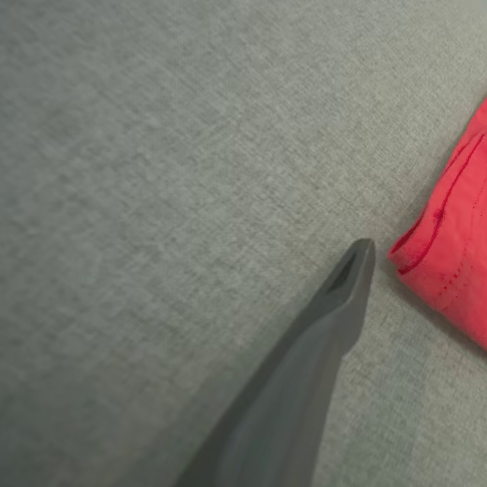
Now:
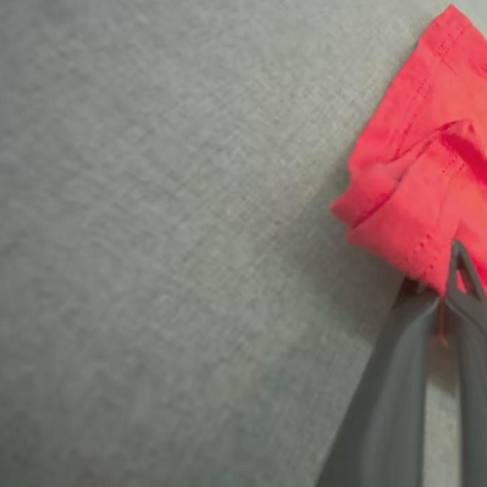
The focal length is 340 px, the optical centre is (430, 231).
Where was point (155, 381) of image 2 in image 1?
out of view
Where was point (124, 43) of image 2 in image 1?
[136, 152]
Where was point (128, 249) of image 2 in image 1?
[129, 401]
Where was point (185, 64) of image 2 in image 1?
[202, 168]
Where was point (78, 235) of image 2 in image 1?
[76, 392]
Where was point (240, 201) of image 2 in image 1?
[254, 325]
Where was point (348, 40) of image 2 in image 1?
[381, 109]
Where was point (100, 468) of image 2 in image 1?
out of view
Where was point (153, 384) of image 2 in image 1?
out of view
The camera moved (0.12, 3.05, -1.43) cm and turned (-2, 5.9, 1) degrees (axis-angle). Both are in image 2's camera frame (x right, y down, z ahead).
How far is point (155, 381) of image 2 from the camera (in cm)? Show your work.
Match in image 1: out of view, so can't triangulate
Estimated depth ≈ 7.3 cm
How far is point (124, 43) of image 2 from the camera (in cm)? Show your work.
Match in image 1: (136, 152)
Lens distortion: too large to triangulate
Estimated depth ≈ 8.9 cm
